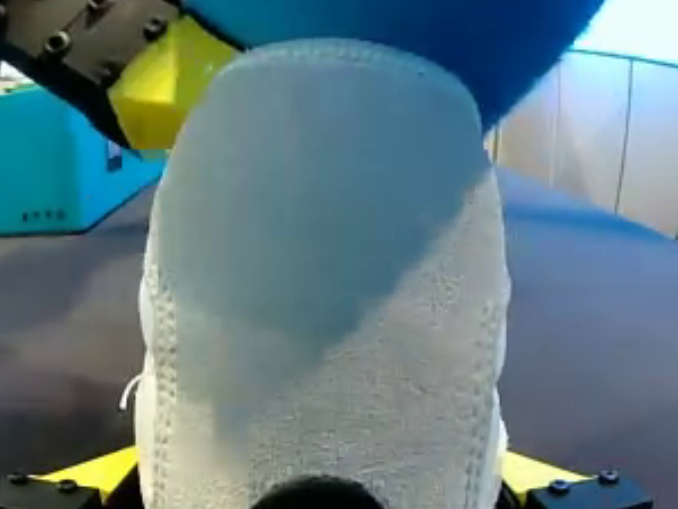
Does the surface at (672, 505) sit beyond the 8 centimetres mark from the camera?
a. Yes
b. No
a
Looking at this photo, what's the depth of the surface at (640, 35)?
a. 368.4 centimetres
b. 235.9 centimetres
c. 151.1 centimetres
c
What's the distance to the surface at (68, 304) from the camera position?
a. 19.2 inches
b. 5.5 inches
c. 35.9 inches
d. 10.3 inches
d
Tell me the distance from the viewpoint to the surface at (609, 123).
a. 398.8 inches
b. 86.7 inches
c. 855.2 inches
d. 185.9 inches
b
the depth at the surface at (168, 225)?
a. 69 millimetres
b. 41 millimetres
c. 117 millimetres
a
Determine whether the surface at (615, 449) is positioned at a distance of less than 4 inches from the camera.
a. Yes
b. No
b
